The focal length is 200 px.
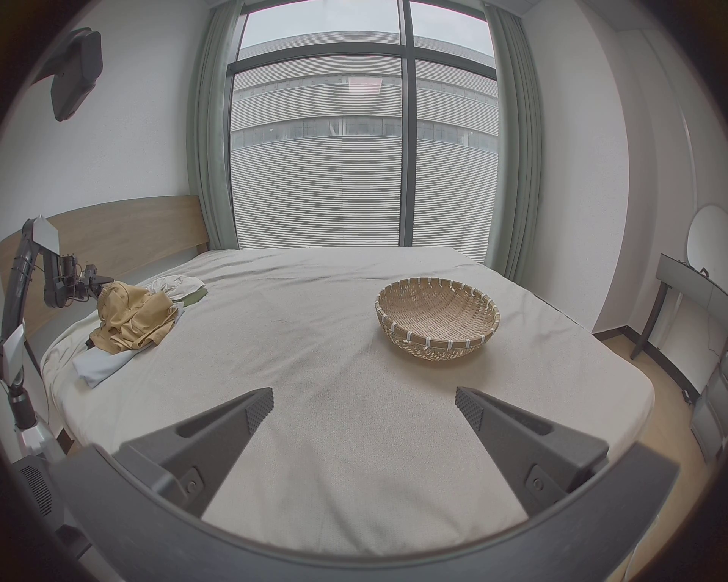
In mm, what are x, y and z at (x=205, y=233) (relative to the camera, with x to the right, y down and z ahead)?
(-1290, -478, 1304)

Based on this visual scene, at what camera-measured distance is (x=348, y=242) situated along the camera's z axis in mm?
1547

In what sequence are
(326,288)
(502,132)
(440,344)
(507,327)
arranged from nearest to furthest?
(440,344)
(507,327)
(326,288)
(502,132)

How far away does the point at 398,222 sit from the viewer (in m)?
1.514

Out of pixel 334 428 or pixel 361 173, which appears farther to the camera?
pixel 361 173

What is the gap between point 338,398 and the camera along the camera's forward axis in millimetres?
287

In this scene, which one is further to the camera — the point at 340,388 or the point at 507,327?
the point at 507,327

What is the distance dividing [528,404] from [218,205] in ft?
6.249

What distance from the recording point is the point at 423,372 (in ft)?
1.102

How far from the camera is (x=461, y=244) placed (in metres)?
1.474

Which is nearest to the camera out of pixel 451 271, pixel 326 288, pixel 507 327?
pixel 507 327

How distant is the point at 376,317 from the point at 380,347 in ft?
0.387

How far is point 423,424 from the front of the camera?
0.241 m

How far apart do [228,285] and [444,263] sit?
1043 mm

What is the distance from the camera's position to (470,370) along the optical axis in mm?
331

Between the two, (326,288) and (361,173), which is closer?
(326,288)

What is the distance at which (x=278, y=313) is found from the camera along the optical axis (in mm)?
534

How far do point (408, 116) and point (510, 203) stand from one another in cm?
98.3

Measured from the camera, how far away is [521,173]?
3.613 ft

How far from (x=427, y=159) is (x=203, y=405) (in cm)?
168.9

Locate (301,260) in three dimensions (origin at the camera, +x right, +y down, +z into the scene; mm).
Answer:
(-337, -176, 1034)

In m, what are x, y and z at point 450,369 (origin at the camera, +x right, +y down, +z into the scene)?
(0.163, 0.144, 0.338)
